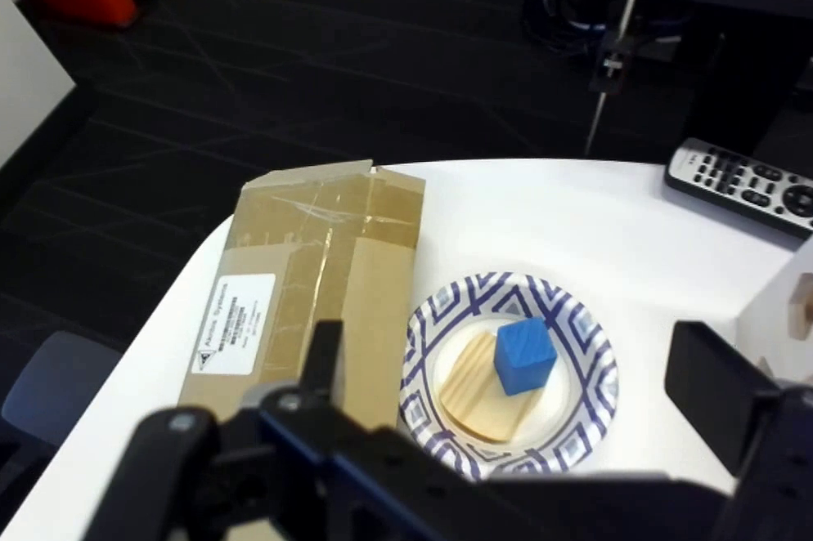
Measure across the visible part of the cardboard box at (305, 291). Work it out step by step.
Actual span ≈ 14.8 cm
Opposite edges: (215, 280), (408, 305)
Apparent span = √((408 − 215)² + (305 − 280)²) = 195 px
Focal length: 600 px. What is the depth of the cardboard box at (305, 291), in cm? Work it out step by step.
Distance = focal length × actual span / apparent span = 600 × 14.8 / 195 = 45.5 cm
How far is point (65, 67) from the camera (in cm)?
167.0
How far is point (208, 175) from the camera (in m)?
1.494
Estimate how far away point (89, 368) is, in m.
0.602
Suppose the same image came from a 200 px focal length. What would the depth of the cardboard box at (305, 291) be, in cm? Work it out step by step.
Distance = focal length × actual span / apparent span = 200 × 14.8 / 195 = 15.2 cm
